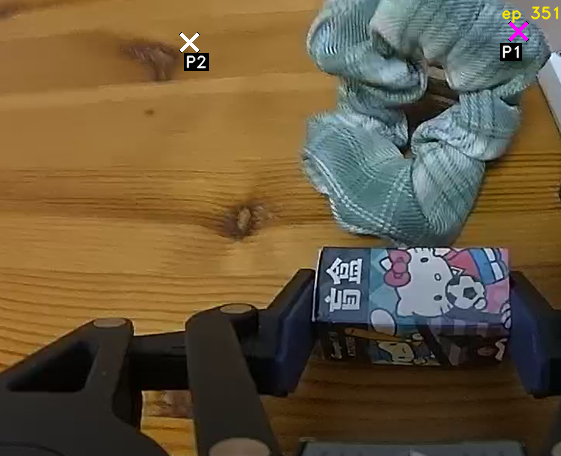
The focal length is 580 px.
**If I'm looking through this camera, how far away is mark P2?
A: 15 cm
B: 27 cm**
B: 27 cm

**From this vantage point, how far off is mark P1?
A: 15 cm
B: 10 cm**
A: 15 cm

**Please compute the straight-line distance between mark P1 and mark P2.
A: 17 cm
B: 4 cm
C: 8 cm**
A: 17 cm

